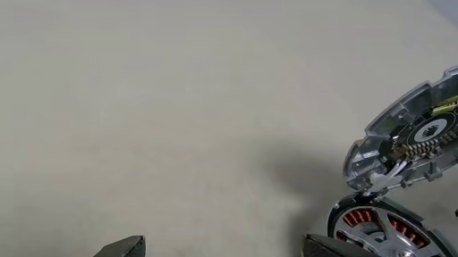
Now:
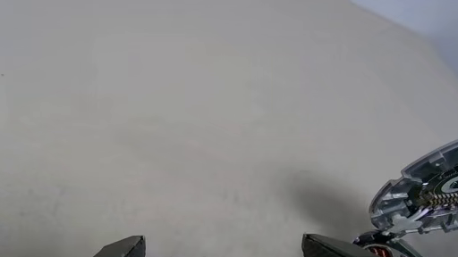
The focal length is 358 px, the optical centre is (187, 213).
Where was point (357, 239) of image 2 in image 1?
[336, 205]
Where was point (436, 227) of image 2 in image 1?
[419, 178]
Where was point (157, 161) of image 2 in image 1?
[121, 164]
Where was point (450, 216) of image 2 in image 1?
[431, 164]
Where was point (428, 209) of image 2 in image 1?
[406, 161]
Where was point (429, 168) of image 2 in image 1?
[394, 121]
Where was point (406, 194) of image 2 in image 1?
[377, 152]
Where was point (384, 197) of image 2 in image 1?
[354, 159]
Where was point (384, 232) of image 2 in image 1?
[364, 193]
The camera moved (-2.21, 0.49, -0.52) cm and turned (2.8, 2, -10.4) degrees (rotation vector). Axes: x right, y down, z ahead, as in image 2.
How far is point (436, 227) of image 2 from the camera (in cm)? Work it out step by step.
Same point in image 1: (419, 178)
Lens distortion: small
With the camera's turn undone = (419, 178) rotated by (-2.8, -2, 10.4) degrees = (402, 236)
Disparity in x = 402 − 436 = -34 px
Pixels from centre = 402 − 187 = 215 px
Depth = (focal length × move right − pixels from centre × move ahead) ÷ disparity = (358 × (-2.21) − 215 × (-0.52)) ÷ (-34) = (-791.18 − (-111.8)) ÷ (-34) = -679.38 ÷ (-34) = 20.0 cm
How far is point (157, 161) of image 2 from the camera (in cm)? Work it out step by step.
Same point in image 1: (121, 164)
Lens distortion: small
With the camera's turn undone = (121, 164) rotated by (-2.8, -2, 10.4) degrees = (117, 169)
Disparity in x = 117 − 157 = -40 px
Pixels from centre = 117 − 187 = -70 px
Depth = (focal length × move right − pixels from centre × move ahead) ÷ disparity = (358 × (-2.21) − (-70) × (-0.52)) ÷ (-40) = (-791.18 − 36.4) ÷ (-40) = -827.58 ÷ (-40) = 20.7 cm
